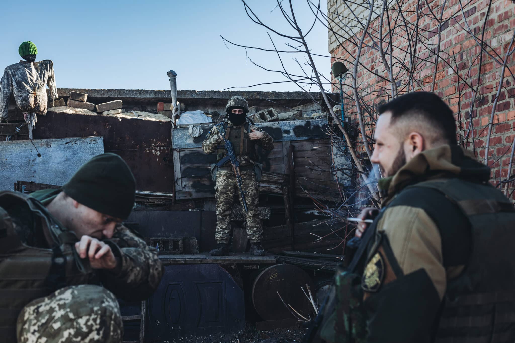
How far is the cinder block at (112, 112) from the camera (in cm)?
731.6
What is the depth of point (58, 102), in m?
7.055
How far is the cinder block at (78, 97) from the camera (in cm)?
720.7
